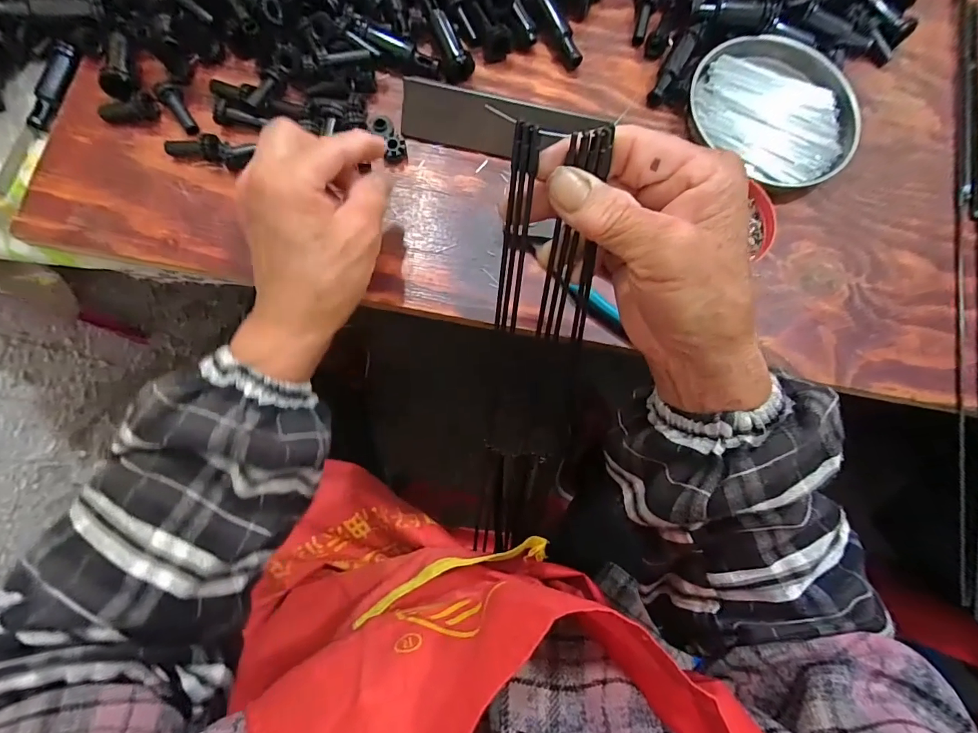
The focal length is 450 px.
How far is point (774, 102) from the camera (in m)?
0.348
